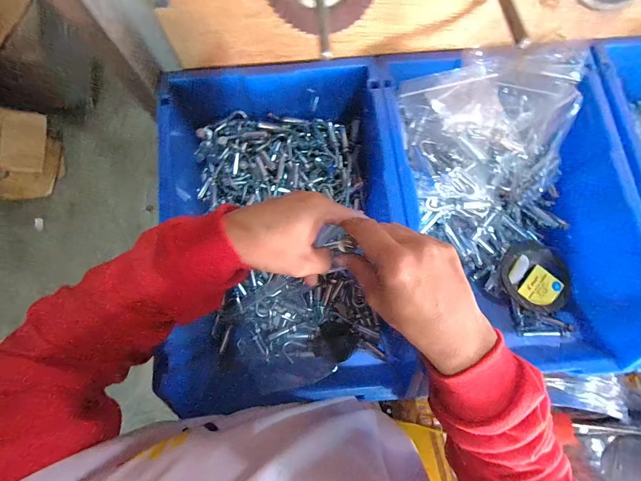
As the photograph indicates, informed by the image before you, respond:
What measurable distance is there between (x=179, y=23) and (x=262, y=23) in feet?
0.304

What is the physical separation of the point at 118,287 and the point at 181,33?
298 millimetres

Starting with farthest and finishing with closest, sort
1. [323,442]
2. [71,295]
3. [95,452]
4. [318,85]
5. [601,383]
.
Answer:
1. [601,383]
2. [318,85]
3. [323,442]
4. [71,295]
5. [95,452]

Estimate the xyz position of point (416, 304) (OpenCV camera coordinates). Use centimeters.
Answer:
(7.3, 4.9, 23.0)

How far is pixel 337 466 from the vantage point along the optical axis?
0.911 ft

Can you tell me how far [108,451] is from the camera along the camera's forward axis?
0.245 meters

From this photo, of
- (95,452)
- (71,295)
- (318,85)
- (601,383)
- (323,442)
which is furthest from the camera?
(601,383)

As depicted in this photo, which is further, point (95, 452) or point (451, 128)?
point (451, 128)

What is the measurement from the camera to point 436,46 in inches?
15.83

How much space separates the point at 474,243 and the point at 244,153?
383 mm

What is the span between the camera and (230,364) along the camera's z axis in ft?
1.474

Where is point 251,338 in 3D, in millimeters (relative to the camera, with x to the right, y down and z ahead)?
(-106, 150, 459)

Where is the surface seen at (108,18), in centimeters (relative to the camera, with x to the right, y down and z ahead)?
(-21.2, -22.2, 30.1)

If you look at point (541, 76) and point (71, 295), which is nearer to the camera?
point (71, 295)

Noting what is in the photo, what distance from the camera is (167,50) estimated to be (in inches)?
14.43

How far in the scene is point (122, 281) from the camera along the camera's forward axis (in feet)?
0.847

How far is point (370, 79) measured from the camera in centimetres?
40.2

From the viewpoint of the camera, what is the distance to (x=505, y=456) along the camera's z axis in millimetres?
244

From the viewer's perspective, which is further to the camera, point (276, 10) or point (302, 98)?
point (302, 98)

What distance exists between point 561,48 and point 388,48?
0.243 meters

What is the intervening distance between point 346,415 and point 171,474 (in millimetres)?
235

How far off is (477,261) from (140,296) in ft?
1.504

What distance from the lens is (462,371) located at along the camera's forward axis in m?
0.236
